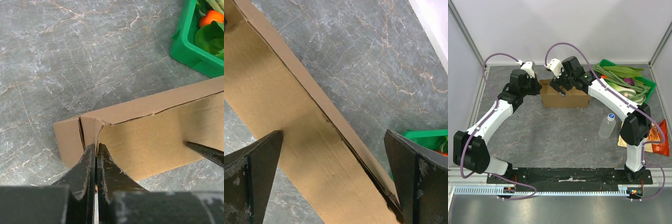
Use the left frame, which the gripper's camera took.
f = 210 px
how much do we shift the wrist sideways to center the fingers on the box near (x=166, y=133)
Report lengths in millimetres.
60 mm right
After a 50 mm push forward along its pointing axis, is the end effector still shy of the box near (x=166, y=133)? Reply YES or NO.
NO
